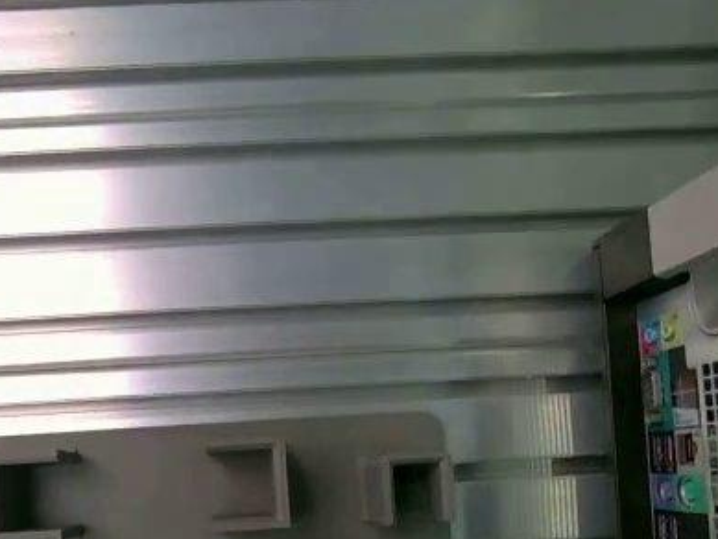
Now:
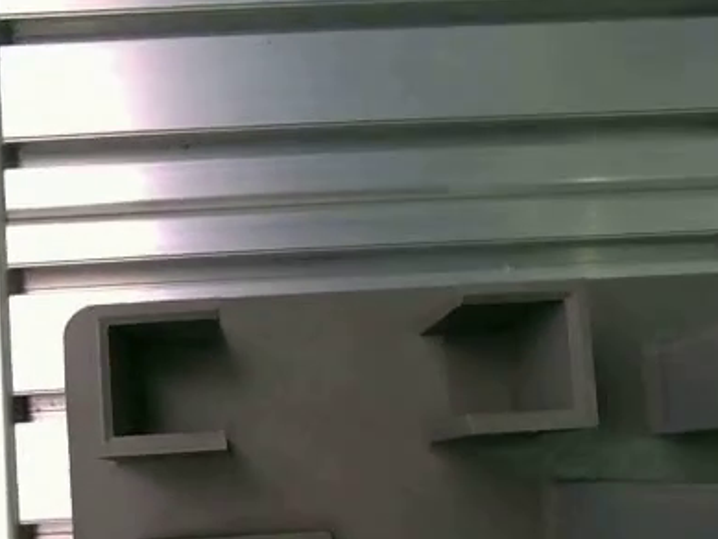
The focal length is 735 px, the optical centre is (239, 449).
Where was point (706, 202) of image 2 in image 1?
[406, 362]
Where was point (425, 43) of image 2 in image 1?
[217, 256]
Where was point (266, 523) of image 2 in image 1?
out of view
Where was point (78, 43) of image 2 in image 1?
out of view
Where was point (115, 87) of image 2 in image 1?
[9, 288]
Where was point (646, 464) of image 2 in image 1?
out of view
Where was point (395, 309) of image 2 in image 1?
[191, 438]
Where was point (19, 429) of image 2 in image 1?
out of view
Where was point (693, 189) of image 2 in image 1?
[397, 353]
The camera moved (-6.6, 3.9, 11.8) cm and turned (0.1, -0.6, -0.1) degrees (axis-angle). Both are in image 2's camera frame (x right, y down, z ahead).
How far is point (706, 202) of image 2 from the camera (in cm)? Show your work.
Match in image 1: (406, 362)
Lens distortion: small
Without the rotation = (406, 362) rotated by (-0.1, 0.6, 0.1) degrees = (414, 363)
Shift in x = 414 - 706 = -292 px
Pixels from centre = 414 - 239 = 175 px
Depth = (focal length · move right - pixels from centre · move ahead) / shift = (735 · (-6.6) - 175 · 11.8) / (-292) = (-4851 - 2065) / (-292) = -6916 / (-292) = 23.7 cm
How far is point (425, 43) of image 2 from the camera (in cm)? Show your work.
Match in image 1: (217, 256)
Lens distortion: small
Without the rotation = (217, 256) rotated by (-0.1, 0.6, 0.1) degrees = (225, 257)
Shift in y = 257 - 43 = 214 px
Pixels from centre = 257 - 449 = -192 px
Depth = (focal length · move down - pixels from centre · move ahead) / shift = (735 · 3.9 - (-192) · 11.8) / 214 = (2866.5 - (-2265.6)) / 214 = 5132.1 / 214 = 24.0 cm
